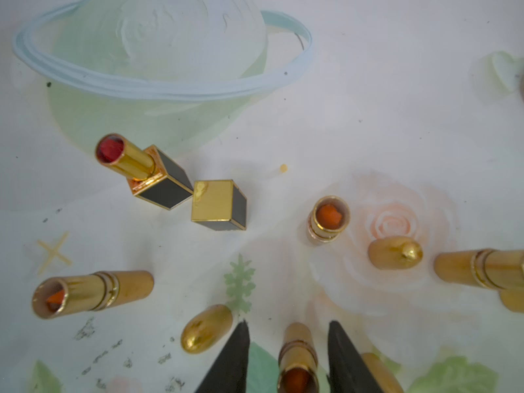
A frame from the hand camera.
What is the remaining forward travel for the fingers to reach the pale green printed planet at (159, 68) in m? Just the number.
0.157
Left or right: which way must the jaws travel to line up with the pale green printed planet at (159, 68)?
left
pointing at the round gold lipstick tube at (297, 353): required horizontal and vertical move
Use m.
0.004 to the right / 0.012 down
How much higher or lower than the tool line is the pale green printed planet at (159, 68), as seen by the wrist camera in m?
0.102 up
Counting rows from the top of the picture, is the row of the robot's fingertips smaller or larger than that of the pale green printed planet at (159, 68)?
larger
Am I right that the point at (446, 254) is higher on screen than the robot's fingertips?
yes
